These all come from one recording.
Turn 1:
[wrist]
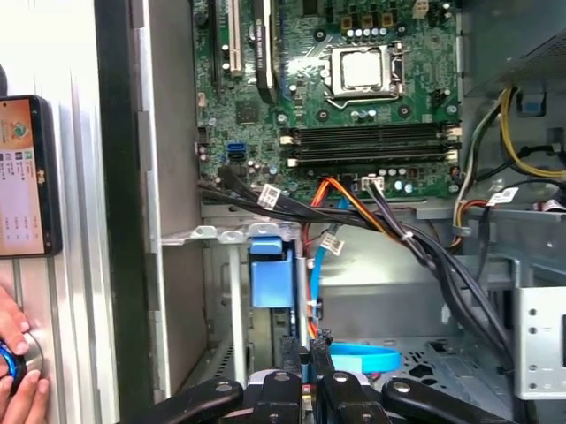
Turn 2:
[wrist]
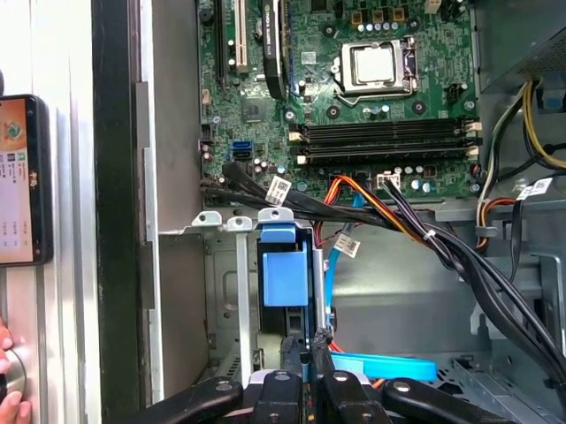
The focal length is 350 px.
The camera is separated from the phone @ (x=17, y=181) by 33.6 cm.
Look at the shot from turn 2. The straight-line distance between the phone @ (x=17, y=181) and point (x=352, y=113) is 32.6 cm.
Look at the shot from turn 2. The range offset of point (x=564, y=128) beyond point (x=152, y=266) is 14.5 cm.
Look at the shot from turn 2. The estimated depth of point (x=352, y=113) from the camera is 31.0 cm.
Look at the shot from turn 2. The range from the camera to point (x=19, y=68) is 35.2 cm.
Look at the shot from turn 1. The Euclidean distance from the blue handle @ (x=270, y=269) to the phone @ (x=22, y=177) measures 31.5 cm.
